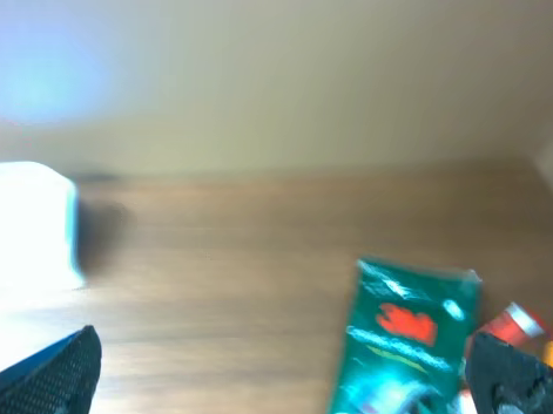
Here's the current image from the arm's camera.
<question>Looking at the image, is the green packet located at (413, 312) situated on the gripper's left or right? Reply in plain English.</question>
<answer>To reach the green packet located at (413, 312), the hand has to go right.</answer>
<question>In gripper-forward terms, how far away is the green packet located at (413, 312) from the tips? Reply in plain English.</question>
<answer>Measured along the approach axis, the fingertips are short of the green packet located at (413, 312) by 295 millimeters.</answer>
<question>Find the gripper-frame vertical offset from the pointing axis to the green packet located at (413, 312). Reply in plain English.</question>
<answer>The up/down offset of the green packet located at (413, 312) from the tool axis, in gripper coordinates, is 231 millimeters down.</answer>
